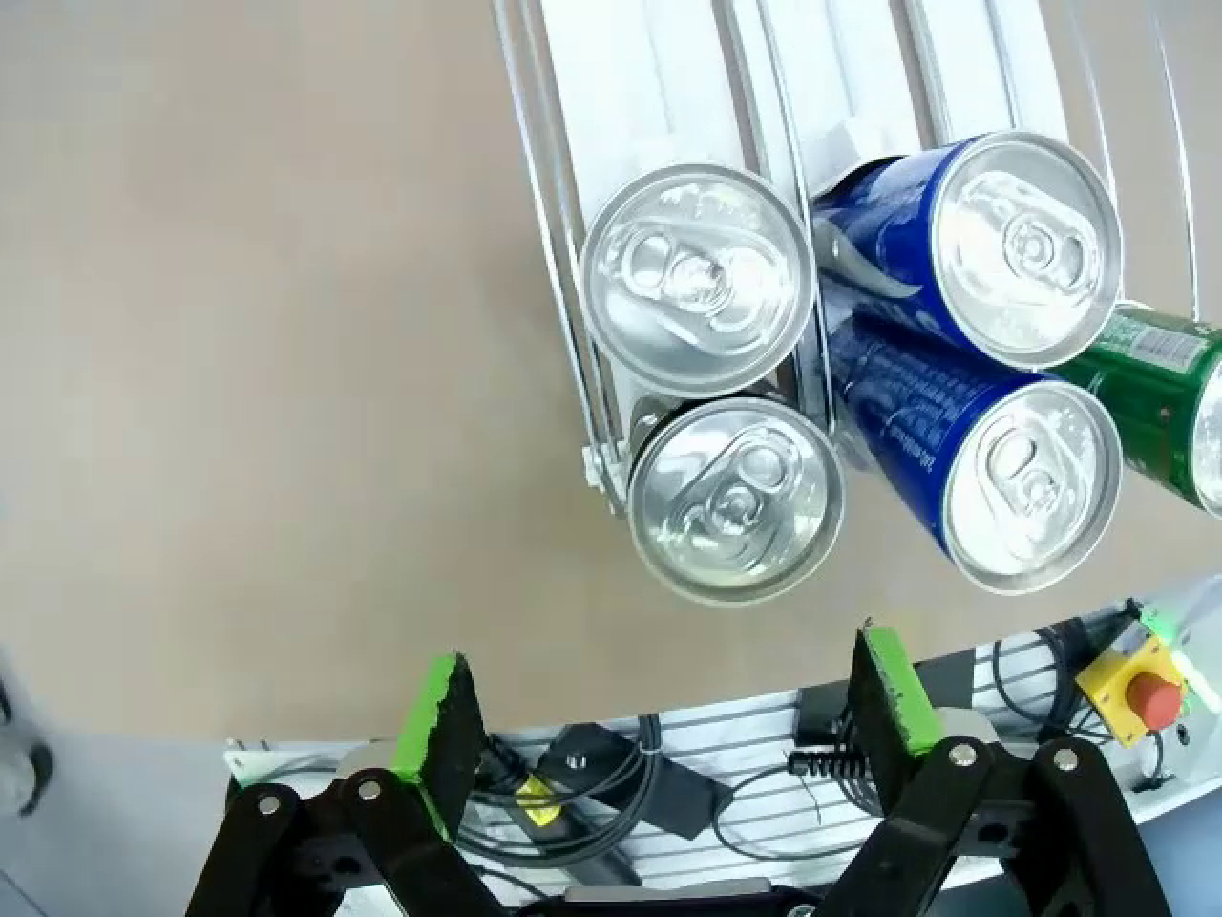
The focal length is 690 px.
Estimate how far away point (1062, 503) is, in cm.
13.9
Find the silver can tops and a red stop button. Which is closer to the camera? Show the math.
Silver can tops: at (736, 497), depth ≈ 16.1 cm
Red stop button: at (1144, 698), depth ≈ 38.2 cm
Comparison: 16.1 < 38.2
Answer: silver can tops
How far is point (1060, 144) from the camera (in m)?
0.116
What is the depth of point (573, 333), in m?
0.274
